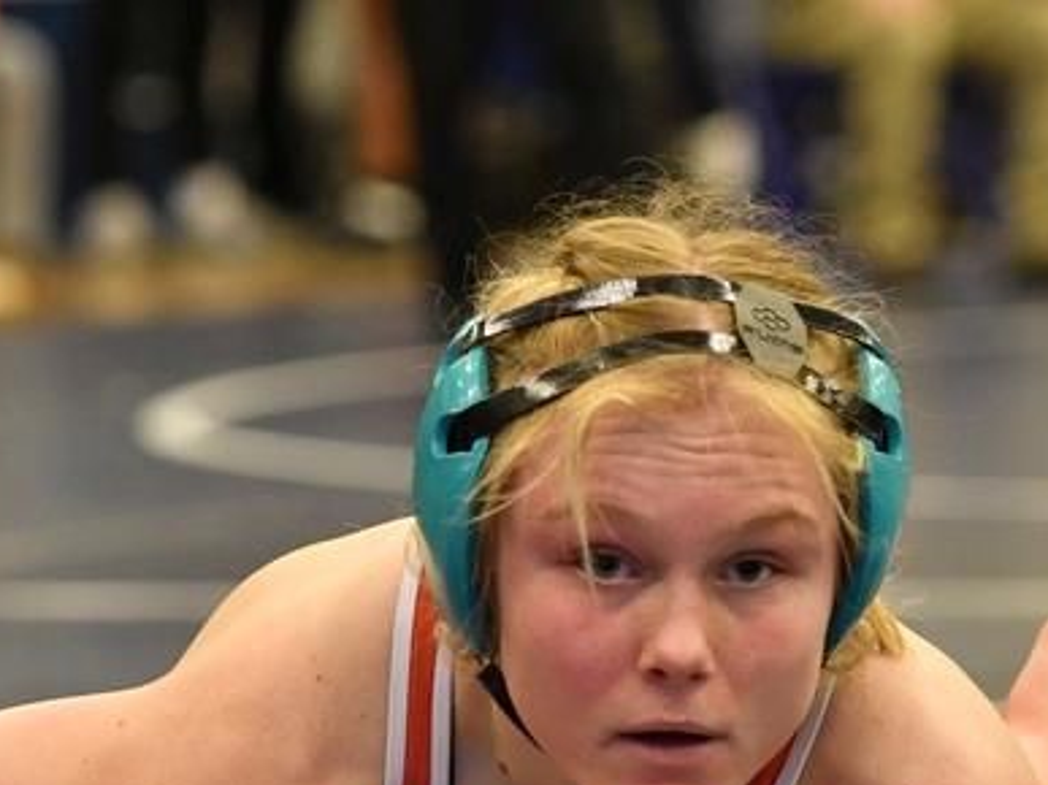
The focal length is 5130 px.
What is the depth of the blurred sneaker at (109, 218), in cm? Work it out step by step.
Edges: (71, 227), (159, 227)
Physical size across the view ≈ 29.9 cm
Apparent size = 159 - 71 = 88 px
Distance from the camera = focal length * physical size / apparent size = 5130 * 29.9 / 88 = 1743.0 cm
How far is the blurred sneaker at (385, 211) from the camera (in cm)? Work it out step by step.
Edges: (337, 211), (422, 211)
Physical size across the view ≈ 30.6 cm
Apparent size = 422 - 337 = 85 px
Distance from the camera = focal length * physical size / apparent size = 5130 * 30.6 / 85 = 1846.8 cm
